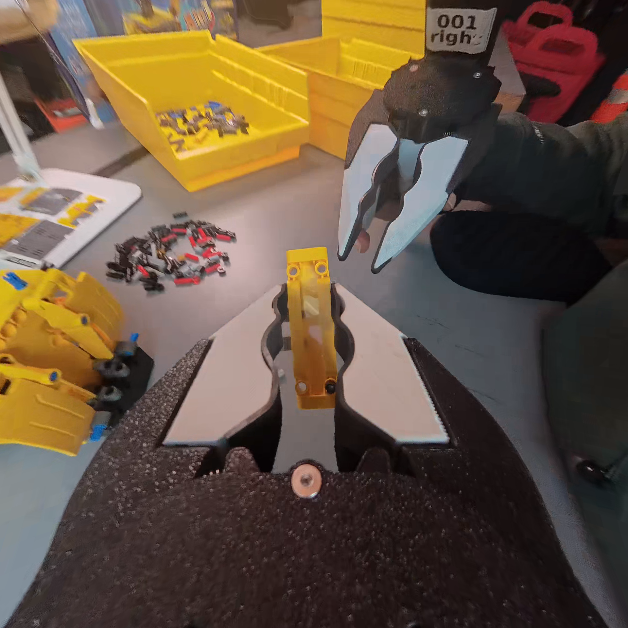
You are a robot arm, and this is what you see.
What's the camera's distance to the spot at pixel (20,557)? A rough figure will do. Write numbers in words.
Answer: Fifteen centimetres
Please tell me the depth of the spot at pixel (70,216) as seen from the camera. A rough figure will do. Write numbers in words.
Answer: Thirty centimetres
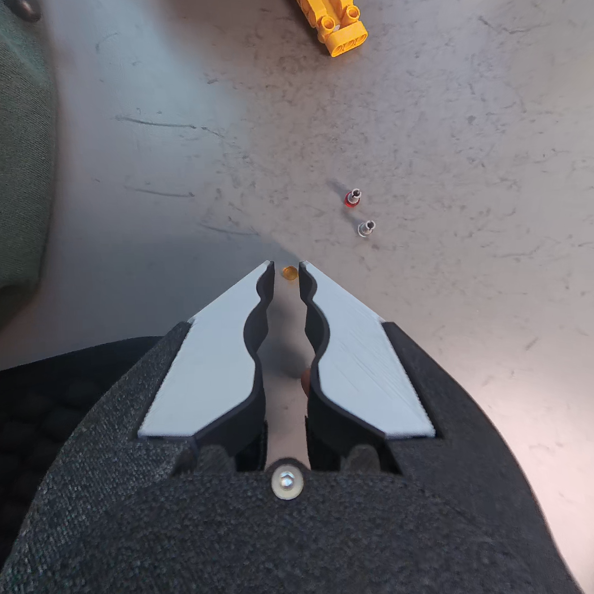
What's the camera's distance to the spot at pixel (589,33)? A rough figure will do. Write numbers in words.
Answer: Seventeen centimetres
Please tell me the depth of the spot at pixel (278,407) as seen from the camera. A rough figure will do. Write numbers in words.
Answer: Sixteen centimetres
